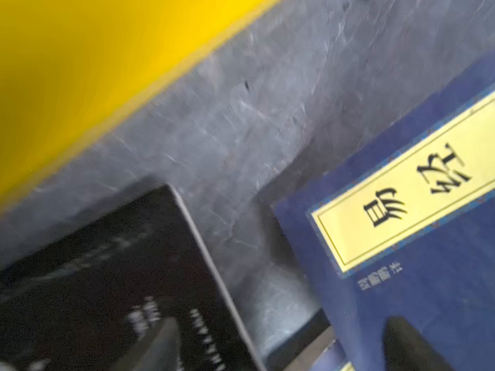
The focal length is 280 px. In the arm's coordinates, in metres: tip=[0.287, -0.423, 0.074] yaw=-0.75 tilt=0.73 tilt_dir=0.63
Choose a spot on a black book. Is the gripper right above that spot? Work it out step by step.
Black book: pixel (87, 297)
Where the gripper would land: (254, 307)
Gap right in the picture: about -0.073 m
Gap up in the picture: about 0.008 m
Picture right, in the arm's axes = (cos(yaw), sin(yaw)) = (cos(-0.75), sin(-0.75)) = (0.732, -0.682)
Picture up, in the arm's axes = (-sin(yaw), cos(yaw)) = (0.682, 0.732)
Move = gap right * picture right + gap up * picture up = -0.073 * (0.732, -0.682) + 0.008 * (0.682, 0.732) = (-0.048, 0.056) m
New position = tip + move = (0.287, -0.423) + (-0.048, 0.056) = (0.239, -0.367) m
Distance to move = sqrt((-0.048)^2 + 0.056^2) = 0.074 m
Lined up (within 0.02 m)? 0.074 >= 0.02, so no
